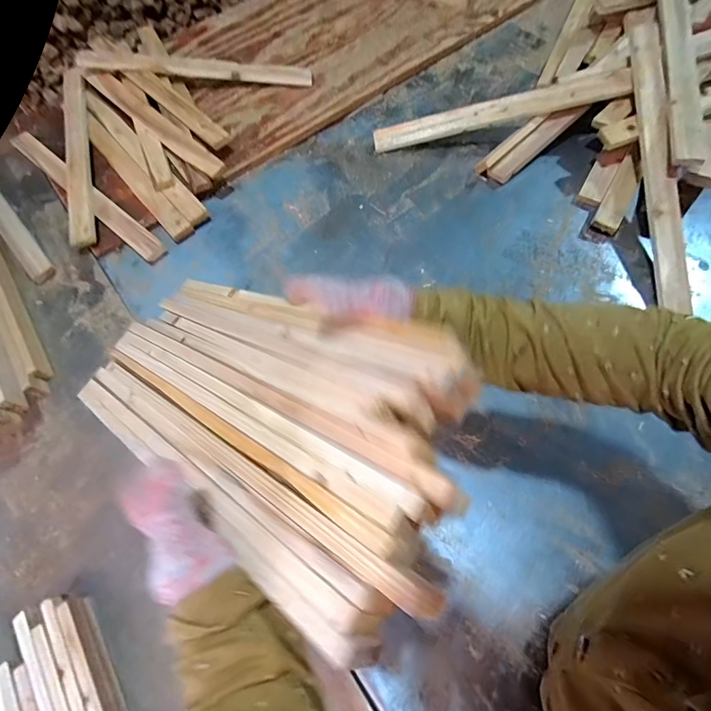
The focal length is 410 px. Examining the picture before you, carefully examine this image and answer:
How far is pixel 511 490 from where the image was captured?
54.2cm

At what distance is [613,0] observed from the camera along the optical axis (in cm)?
82.3

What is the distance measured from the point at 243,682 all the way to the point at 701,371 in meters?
0.353

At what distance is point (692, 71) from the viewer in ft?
2.327

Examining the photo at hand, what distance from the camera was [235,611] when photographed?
25.6cm

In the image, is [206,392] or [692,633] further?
[206,392]

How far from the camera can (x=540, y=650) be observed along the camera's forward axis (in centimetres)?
46.4

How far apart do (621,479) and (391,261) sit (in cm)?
46.2

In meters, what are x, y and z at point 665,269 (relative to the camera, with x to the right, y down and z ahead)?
(0.471, -0.131, 0.621)

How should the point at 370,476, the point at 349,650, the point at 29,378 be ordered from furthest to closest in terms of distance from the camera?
the point at 29,378, the point at 370,476, the point at 349,650

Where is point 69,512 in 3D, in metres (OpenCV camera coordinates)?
(-0.397, 0.218, 0.569)

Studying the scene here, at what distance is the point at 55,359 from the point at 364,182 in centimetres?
61.2

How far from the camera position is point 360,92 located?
2.876ft

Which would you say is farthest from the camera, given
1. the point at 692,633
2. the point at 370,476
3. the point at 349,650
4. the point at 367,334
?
the point at 367,334

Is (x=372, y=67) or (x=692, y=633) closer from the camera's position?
(x=692, y=633)

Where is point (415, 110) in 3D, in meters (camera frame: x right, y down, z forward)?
(0.127, -0.515, 0.861)

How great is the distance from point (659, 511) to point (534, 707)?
0.876 feet

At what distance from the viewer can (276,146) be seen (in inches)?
31.69

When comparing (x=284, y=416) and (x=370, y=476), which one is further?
(x=284, y=416)

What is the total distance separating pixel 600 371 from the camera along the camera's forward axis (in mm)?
328

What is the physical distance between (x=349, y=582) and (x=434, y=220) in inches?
24.51

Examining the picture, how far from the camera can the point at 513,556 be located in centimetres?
51.0

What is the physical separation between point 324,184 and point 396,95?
0.292 meters
